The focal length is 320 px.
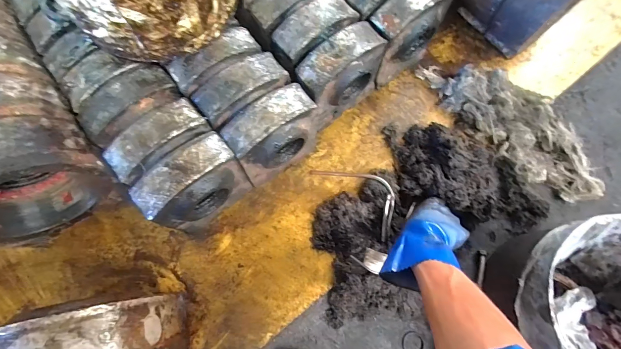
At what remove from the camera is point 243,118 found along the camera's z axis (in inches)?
19.99

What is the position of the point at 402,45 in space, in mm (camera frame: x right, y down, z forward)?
(174, -244, 600)

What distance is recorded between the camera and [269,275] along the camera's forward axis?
0.61 m

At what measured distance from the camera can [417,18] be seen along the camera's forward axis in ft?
1.85

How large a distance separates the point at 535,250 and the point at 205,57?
62.5 cm

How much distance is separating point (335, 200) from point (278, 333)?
27.0cm

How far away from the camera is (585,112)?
0.73 m

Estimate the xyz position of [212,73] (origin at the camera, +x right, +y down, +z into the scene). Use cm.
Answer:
(-16.6, -17.2, 53.9)

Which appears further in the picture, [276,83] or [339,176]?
[339,176]

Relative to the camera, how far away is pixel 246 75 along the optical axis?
52.7cm

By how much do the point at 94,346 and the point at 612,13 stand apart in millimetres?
1259

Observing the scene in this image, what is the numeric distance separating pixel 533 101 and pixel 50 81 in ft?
3.13

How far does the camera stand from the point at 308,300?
0.60 metres

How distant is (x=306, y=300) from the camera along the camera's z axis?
600 mm

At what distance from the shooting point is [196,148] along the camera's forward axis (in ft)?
1.63

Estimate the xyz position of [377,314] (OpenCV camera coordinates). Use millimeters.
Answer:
(125, 263, 595)

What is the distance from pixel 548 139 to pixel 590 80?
0.23m

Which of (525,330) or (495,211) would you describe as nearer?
(525,330)

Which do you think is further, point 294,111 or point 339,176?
point 339,176

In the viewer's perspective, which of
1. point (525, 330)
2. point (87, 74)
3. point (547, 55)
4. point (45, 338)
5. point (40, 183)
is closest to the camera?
point (45, 338)

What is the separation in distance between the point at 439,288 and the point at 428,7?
18.55 inches

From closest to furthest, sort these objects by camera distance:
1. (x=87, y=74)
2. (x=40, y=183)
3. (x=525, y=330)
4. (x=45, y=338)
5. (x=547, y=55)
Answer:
(x=45, y=338) < (x=525, y=330) < (x=87, y=74) < (x=40, y=183) < (x=547, y=55)

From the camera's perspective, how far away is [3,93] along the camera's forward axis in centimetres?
47.8
